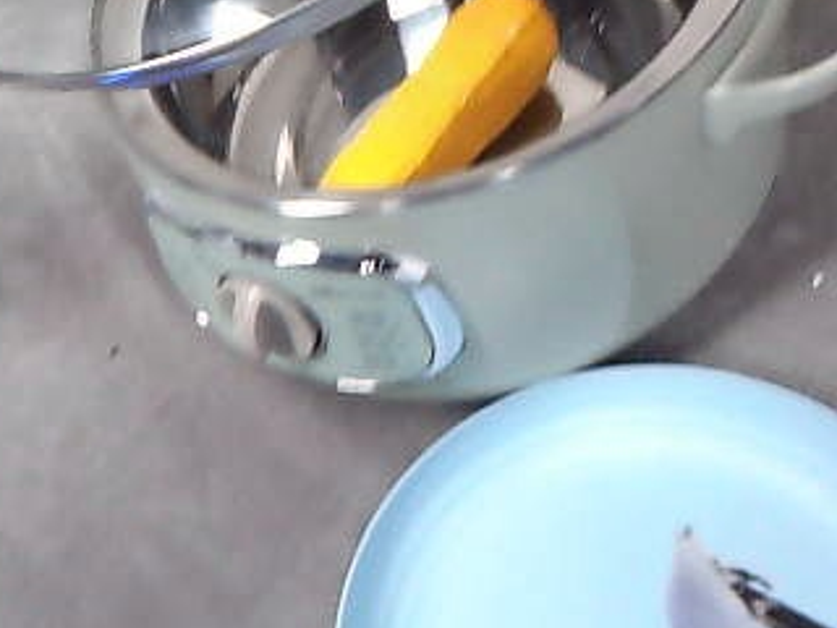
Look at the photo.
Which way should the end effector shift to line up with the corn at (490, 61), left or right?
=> right
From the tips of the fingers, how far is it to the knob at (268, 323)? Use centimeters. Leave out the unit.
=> 26.8
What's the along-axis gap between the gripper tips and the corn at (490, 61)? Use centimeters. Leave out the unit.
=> 32.2
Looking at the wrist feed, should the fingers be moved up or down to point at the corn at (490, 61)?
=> up
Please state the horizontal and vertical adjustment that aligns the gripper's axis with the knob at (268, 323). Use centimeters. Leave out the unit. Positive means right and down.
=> [-0.2, 6.0]
